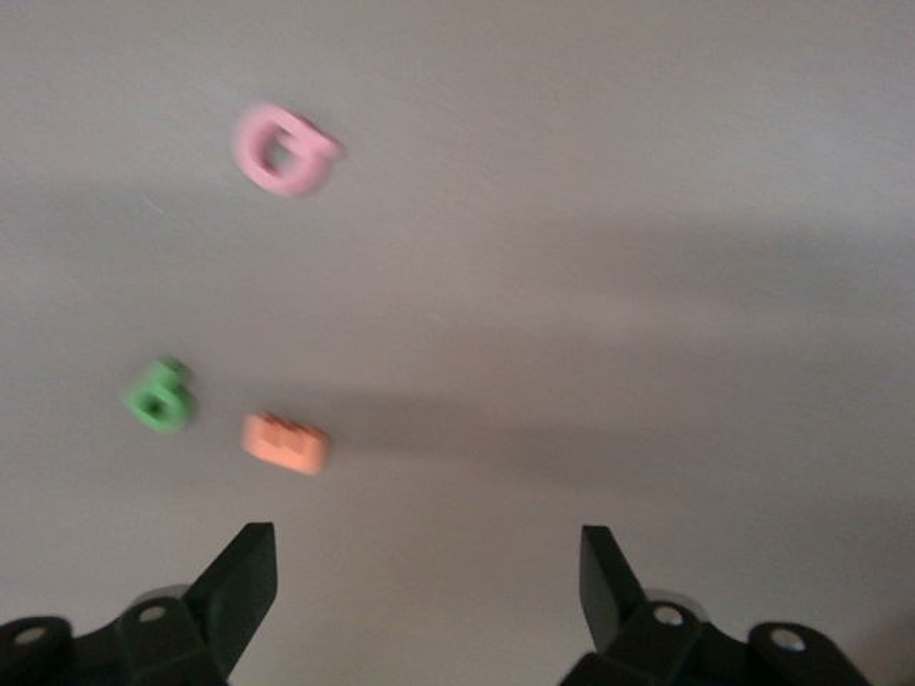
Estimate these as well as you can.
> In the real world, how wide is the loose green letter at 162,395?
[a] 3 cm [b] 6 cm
[a]
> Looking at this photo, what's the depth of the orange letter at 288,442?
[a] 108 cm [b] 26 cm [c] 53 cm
[b]
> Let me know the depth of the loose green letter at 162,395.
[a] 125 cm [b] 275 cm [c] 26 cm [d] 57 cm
[c]
